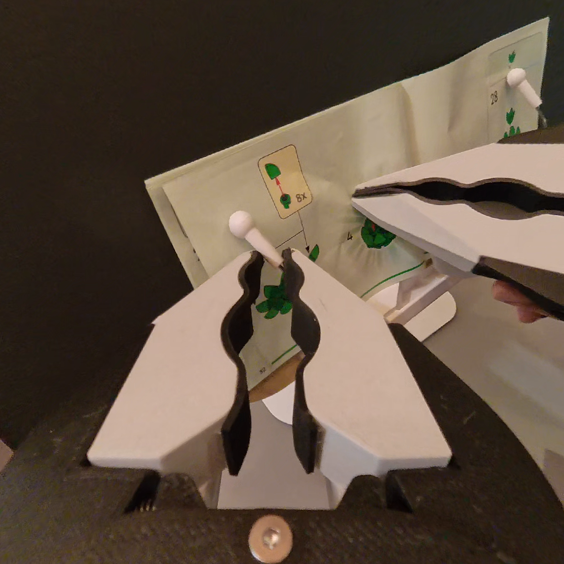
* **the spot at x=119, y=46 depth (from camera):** 11 cm.
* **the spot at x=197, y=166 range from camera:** 14 cm.
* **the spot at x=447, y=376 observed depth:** 8 cm.
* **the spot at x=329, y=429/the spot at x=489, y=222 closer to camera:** The spot at x=329, y=429.
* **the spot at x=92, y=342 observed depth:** 13 cm.
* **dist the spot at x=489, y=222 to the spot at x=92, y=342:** 16 cm.
